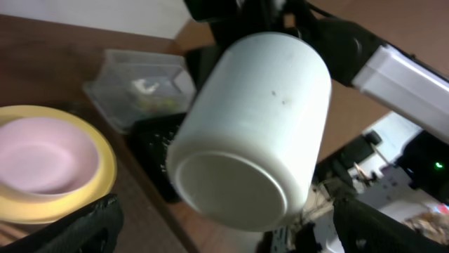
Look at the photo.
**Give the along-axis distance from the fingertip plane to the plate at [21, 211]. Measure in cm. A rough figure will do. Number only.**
12

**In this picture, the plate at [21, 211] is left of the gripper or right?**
left

